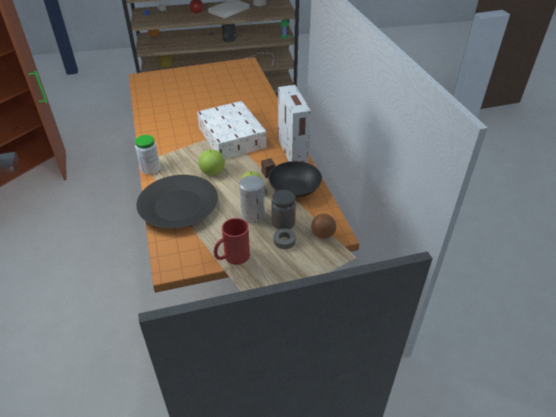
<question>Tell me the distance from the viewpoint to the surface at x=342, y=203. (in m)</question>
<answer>2.15</answer>
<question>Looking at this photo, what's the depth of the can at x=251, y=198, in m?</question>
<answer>1.30</answer>
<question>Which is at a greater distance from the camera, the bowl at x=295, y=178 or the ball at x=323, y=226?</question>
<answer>bowl</answer>
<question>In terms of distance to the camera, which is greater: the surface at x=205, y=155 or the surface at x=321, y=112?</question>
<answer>surface at x=321, y=112</answer>
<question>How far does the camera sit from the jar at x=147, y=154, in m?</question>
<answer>1.47</answer>
